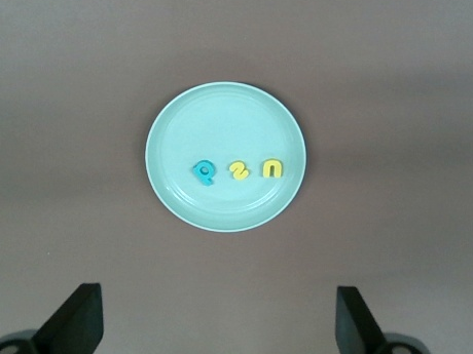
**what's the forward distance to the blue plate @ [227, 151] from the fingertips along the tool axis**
~0.353 metres

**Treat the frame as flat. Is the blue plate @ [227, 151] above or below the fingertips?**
above

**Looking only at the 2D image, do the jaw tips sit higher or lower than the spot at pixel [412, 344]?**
higher

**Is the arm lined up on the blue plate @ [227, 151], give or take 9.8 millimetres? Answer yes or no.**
no

